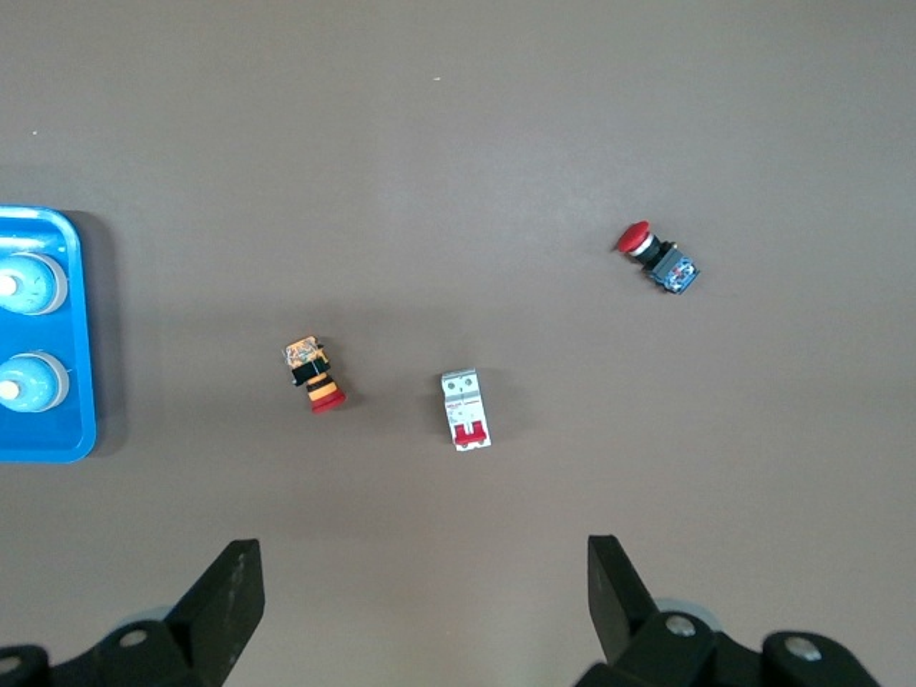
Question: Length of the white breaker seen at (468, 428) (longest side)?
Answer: Roughly 7.9 cm at its longest.

